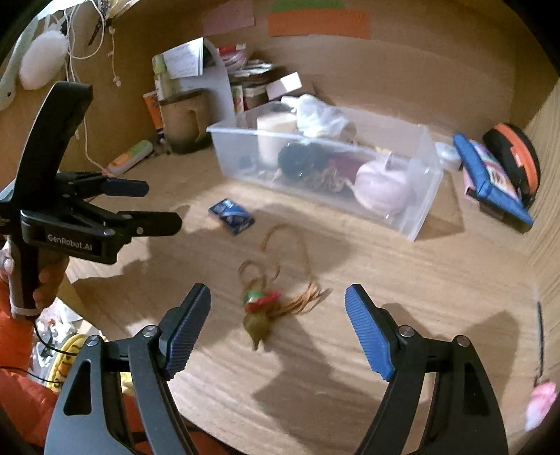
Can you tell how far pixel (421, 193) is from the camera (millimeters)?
Roughly 150mm.
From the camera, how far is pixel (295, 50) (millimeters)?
Approximately 320mm.
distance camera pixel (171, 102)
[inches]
The camera is 11.2in from pixel (171, 102).
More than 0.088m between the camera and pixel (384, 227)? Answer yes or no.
yes
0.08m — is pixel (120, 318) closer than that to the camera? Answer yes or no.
no
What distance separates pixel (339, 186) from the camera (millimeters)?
Approximately 199mm.
